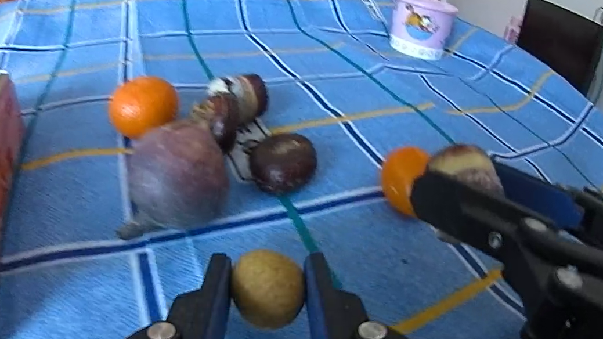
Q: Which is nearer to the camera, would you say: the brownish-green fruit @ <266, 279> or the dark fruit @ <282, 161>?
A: The brownish-green fruit.
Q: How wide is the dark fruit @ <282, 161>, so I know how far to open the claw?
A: 3.6 centimeters.
